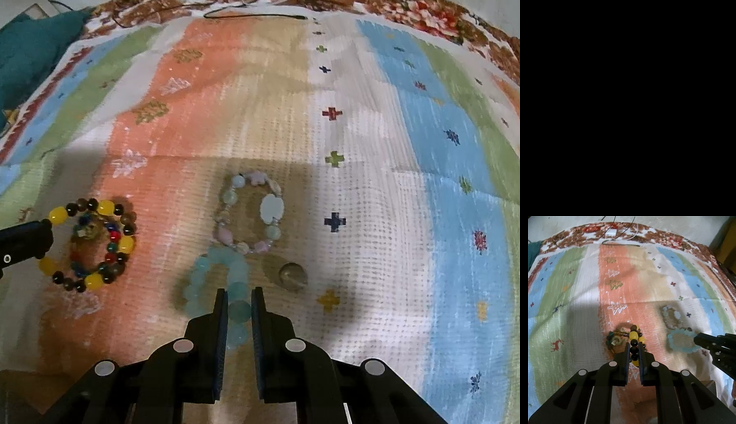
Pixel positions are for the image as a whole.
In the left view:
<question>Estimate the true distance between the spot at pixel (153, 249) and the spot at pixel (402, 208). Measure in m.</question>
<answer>0.196 m.</answer>
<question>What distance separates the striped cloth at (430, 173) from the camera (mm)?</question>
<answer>193 mm.</answer>
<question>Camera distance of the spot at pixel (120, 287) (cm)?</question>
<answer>16.6 cm.</answer>
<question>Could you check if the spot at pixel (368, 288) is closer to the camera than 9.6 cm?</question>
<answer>No.</answer>
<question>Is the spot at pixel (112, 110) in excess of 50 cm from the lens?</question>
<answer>No.</answer>
